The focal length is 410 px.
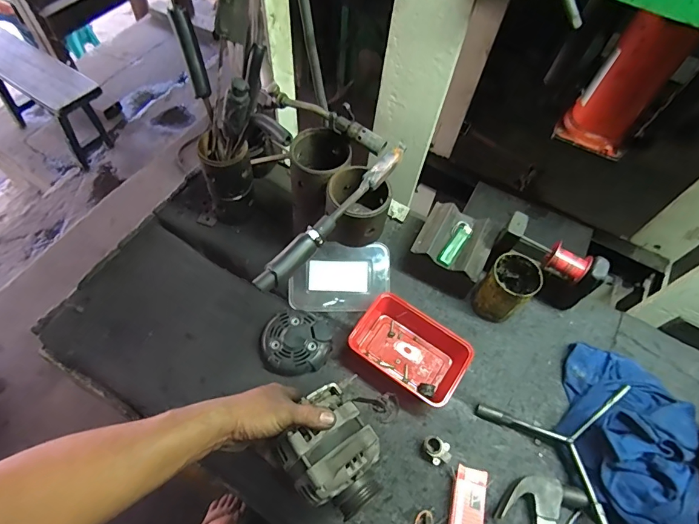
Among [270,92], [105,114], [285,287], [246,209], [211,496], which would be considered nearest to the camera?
[270,92]

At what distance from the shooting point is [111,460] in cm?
37.8

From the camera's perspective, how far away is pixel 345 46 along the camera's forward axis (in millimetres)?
1952

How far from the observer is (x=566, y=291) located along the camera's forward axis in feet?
2.355

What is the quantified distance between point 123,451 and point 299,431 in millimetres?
188

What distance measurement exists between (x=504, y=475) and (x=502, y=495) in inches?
1.18

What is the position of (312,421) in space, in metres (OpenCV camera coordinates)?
(-0.043, 0.186, 0.478)

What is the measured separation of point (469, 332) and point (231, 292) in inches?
16.81

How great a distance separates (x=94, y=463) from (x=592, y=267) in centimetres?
67.4

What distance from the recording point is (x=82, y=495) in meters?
0.352

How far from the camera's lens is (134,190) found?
186.8 cm

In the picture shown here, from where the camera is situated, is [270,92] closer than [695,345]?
Yes

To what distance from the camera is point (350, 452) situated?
1.506 feet

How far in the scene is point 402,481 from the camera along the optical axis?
0.602 metres

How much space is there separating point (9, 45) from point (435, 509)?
8.653 feet

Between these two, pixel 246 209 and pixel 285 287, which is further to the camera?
pixel 246 209

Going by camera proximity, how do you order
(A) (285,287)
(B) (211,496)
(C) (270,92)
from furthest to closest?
(B) (211,496)
(A) (285,287)
(C) (270,92)

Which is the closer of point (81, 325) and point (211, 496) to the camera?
point (81, 325)

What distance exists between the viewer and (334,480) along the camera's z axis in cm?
46.4

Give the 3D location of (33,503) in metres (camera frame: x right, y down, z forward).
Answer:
(-0.255, 0.195, 0.324)

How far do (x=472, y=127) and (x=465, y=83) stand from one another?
44.4 cm

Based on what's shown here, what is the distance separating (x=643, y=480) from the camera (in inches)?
21.76

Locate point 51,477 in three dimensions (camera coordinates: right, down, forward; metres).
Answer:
(-0.252, 0.183, 0.340)
